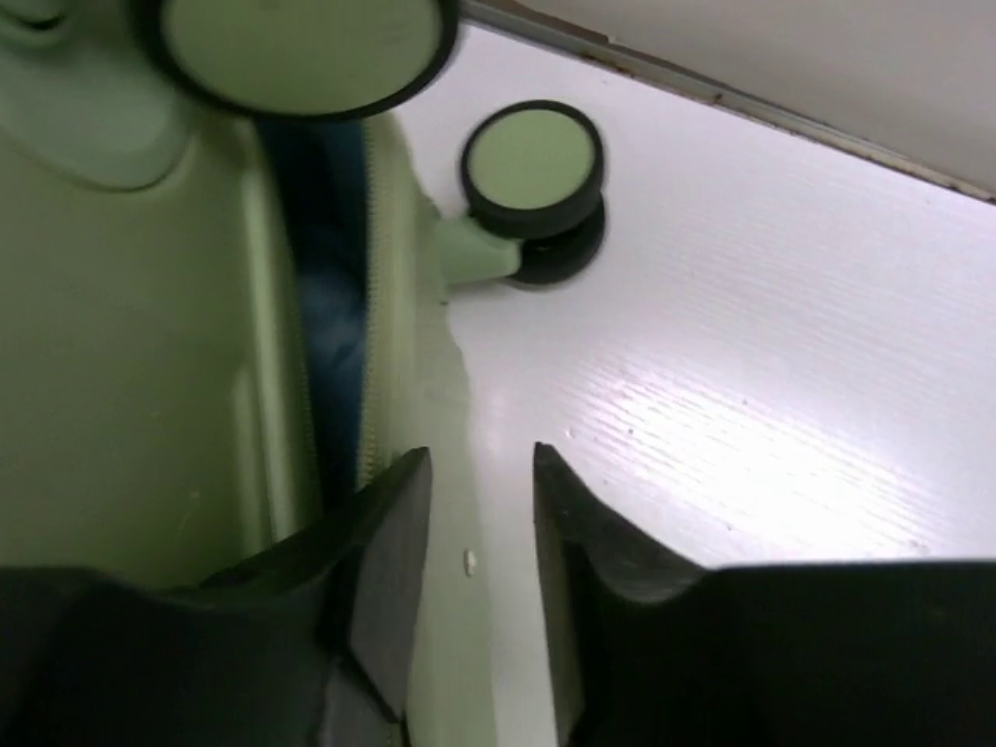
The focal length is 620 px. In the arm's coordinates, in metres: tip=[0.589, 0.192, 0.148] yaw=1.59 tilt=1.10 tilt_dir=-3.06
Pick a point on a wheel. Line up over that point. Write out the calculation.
Wheel: at (533, 164)
Going straight down, the gripper lands at: (527, 483)
Offset right in the picture ≈ 0.010 m
Offset up in the picture ≈ 0.117 m
Picture right, in the arm's axes = (cos(yaw), sin(yaw)) = (cos(1.59), sin(1.59)) = (-0.019, 1.000)
Picture up, in the arm's axes = (-sin(yaw), cos(yaw)) = (-1.000, -0.019)
Move = offset right × picture right + offset up × picture up = 0.010 × (-0.019, 1.000) + 0.117 × (-1.000, -0.019) = (-0.117, 0.008) m
Target = tip + move = (0.589, 0.192) + (-0.117, 0.008) = (0.472, 0.200) m
Distance to move = √((-0.117)² + 0.008²) = 0.117 m
Already lined up (within 0.02 m)? 0.117 ≥ 0.02, so no
